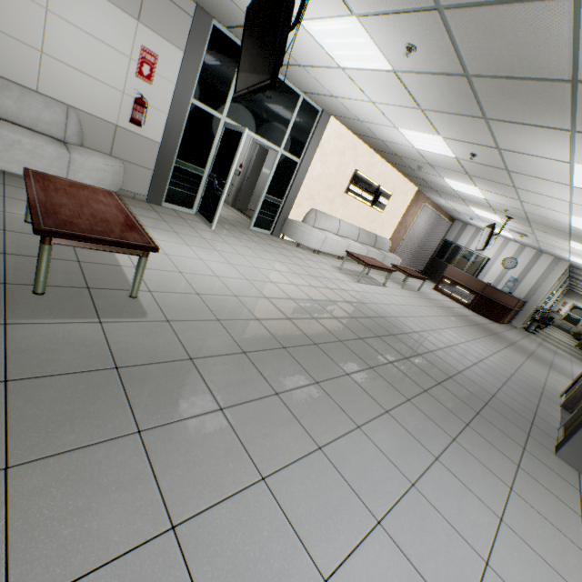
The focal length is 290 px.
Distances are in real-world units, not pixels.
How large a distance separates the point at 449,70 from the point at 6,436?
485cm

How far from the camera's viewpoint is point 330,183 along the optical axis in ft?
27.6

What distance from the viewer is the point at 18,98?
3859 mm

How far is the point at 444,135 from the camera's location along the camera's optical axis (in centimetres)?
522

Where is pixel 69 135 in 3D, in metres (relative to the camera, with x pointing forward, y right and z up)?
(4.31, -3.28, 2.31)

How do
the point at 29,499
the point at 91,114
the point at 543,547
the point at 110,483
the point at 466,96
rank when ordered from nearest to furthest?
1. the point at 29,499
2. the point at 110,483
3. the point at 543,547
4. the point at 466,96
5. the point at 91,114

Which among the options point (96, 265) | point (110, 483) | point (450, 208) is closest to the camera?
point (110, 483)

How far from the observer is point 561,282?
1562 cm

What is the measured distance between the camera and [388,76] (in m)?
4.09

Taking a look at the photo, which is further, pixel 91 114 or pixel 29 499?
pixel 91 114

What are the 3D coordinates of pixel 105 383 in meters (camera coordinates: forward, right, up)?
(1.70, -1.09, -0.54)

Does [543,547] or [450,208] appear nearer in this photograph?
[543,547]

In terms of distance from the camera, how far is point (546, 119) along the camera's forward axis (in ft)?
11.1

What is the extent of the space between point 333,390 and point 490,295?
11.2 meters

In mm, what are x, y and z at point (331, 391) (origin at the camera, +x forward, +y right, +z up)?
(2588, 360, -894)

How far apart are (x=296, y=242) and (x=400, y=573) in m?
7.89

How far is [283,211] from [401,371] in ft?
18.0

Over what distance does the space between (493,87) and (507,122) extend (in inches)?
32.4

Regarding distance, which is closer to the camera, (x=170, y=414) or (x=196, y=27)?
(x=170, y=414)

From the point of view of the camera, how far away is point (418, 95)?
4234 mm

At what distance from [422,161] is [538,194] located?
263cm

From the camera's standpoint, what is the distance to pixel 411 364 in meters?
3.95

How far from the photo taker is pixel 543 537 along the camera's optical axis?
2072mm
